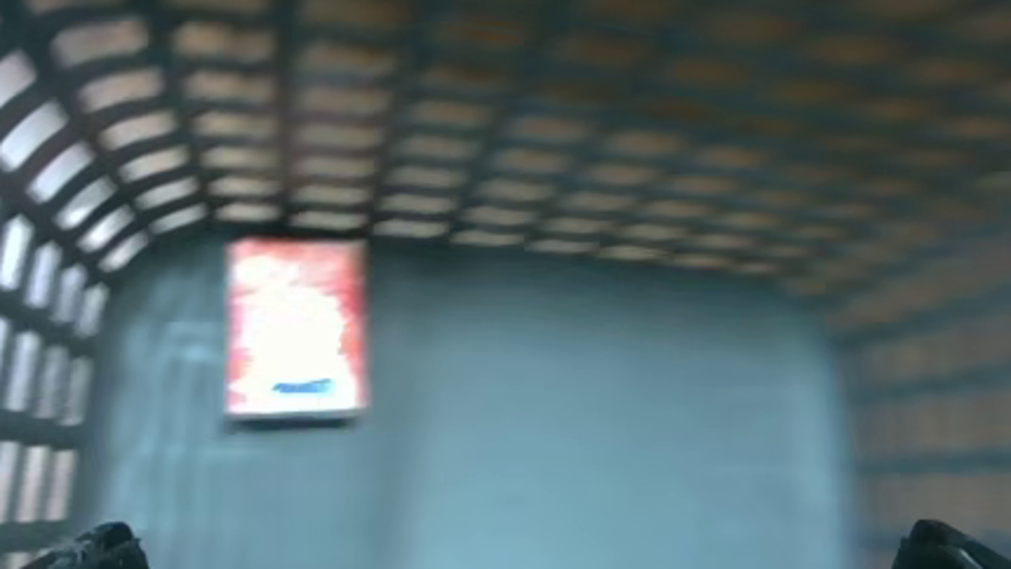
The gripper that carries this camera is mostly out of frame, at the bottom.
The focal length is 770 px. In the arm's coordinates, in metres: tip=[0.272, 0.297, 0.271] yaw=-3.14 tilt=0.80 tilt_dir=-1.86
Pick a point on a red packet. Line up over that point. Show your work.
Red packet: at (295, 325)
Going straight down, the gripper lands at: (355, 538)
Offset right in the image ≈ -0.033 m
Offset up in the image ≈ 0.083 m
Image right, in the arm's axes = (cos(yaw), sin(yaw)) = (cos(-3.14), sin(-3.14)) = (-1.000, -0.002)
Image up, in the arm's axes = (-sin(yaw), cos(yaw)) = (0.002, -1.000)
Move = offset right × image right + offset up × image up = -0.033 × (-1.000, -0.002) + 0.083 × (0.002, -1.000) = (0.033, -0.083) m
Target = tip + move = (0.272, 0.297) + (0.033, -0.083) = (0.305, 0.214) m
Length of the move = √(0.033² + (-0.083)²) = 0.089 m
Lined up to begin with (within 0.02 m)? 0.089 ≥ 0.02, so no
